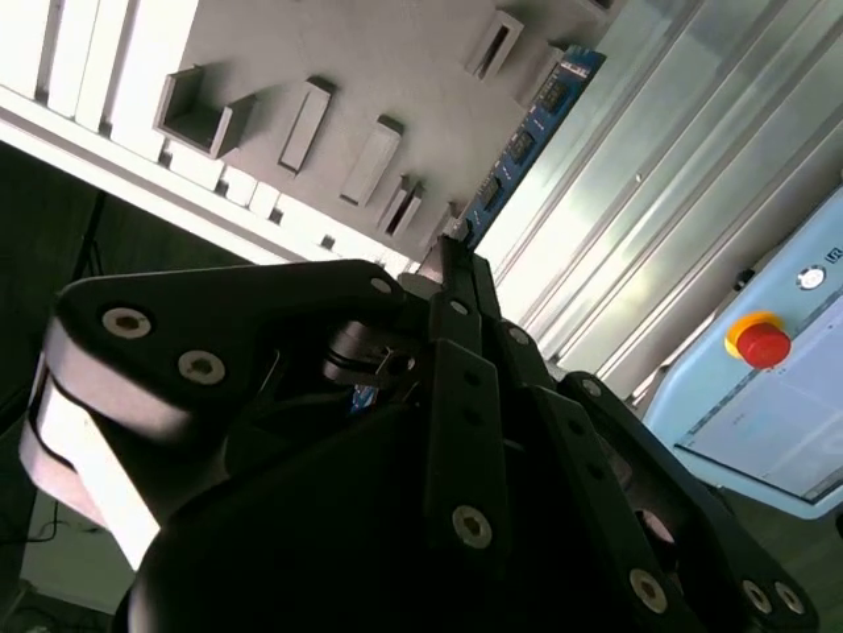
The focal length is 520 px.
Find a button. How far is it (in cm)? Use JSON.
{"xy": [761, 343], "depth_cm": 33.1}
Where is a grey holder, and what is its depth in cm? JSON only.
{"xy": [189, 121], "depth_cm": 30.9}
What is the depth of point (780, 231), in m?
0.355
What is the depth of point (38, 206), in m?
1.220
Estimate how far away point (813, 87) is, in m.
0.310
